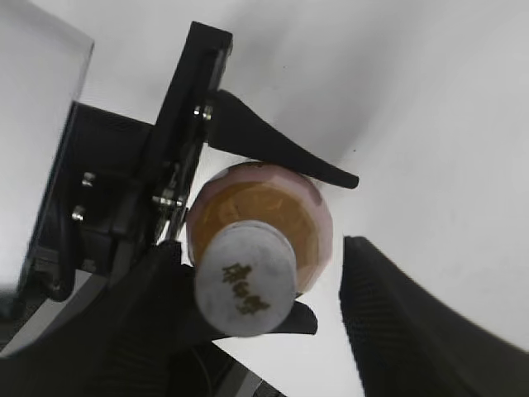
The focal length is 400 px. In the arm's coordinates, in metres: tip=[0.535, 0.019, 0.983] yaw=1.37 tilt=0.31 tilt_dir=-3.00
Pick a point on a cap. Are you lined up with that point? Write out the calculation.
Cap: at (245, 281)
Spot straight below the gripper: (262, 268)
Gap right in the image ≈ -0.002 m
Gap up in the image ≈ 0.002 m
Image right, in the arm's axes = (cos(yaw), sin(yaw)) = (cos(1.37), sin(1.37)) = (0.199, 0.980)
Image up, in the arm's axes = (-sin(yaw), cos(yaw)) = (-0.980, 0.199)
Move = gap right × image right + gap up × image up = -0.002 × (0.199, 0.980) + 0.002 × (-0.980, 0.199) = (-0.002, -0.002) m
Target = tip + move = (0.535, 0.019) + (-0.002, -0.002) = (0.533, 0.017) m
Distance to move = √((-0.002)² + (-0.002)²) = 0.003 m
Lined up (within 0.02 m)? 0.003 < 0.02, so yes
